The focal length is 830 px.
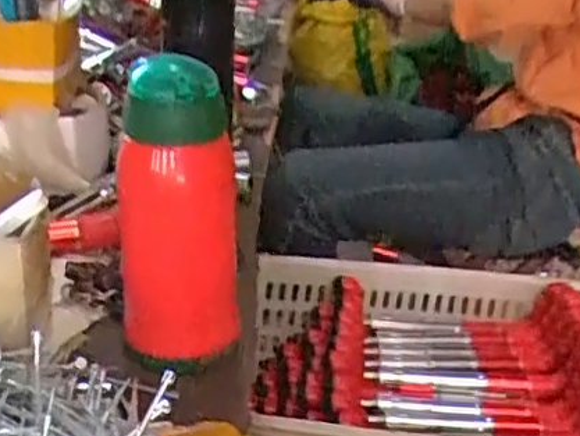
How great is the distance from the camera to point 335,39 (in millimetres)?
2111

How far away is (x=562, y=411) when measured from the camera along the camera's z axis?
1166 millimetres

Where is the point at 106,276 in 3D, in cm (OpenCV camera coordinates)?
(-14.5, 4.6, 64.5)

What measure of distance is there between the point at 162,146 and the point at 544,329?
911 mm

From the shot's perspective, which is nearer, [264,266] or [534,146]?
[264,266]

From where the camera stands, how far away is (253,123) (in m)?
1.104

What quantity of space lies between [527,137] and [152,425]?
3.981 ft

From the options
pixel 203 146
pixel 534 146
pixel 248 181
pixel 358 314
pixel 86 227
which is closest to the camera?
pixel 203 146

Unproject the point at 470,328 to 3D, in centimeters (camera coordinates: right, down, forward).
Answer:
(28.7, 17.5, 134.9)

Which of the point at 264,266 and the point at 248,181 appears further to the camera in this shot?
the point at 264,266

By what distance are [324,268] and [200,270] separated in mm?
787

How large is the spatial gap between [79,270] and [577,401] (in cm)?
77.4

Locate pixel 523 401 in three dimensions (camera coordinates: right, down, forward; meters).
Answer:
(0.325, 0.257, 1.186)

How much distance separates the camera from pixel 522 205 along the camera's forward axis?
1.541m

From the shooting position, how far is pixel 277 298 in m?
1.392

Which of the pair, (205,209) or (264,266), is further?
(264,266)

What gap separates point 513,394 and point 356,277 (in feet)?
0.997

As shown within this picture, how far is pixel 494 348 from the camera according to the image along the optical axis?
4.194 feet

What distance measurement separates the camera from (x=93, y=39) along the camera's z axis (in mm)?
1311

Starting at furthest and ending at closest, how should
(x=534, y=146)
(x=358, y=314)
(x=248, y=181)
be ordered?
(x=534, y=146), (x=358, y=314), (x=248, y=181)

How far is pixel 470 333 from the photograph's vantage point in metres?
1.336

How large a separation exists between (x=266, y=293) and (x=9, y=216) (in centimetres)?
84.2

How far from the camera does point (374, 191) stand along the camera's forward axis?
1.469 m
